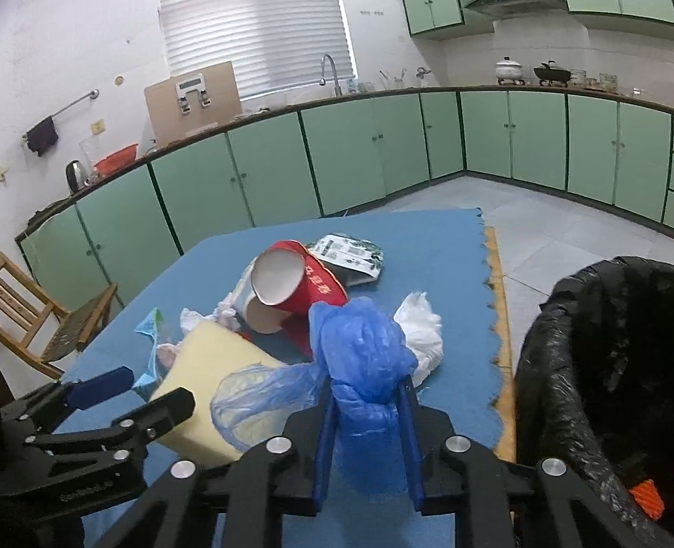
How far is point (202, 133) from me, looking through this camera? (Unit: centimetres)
147.9
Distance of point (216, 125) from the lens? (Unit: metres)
1.661
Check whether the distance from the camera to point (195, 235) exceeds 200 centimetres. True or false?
False.
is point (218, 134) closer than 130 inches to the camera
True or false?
True.
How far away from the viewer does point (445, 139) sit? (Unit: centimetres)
229.0
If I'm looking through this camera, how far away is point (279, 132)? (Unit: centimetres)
167.7
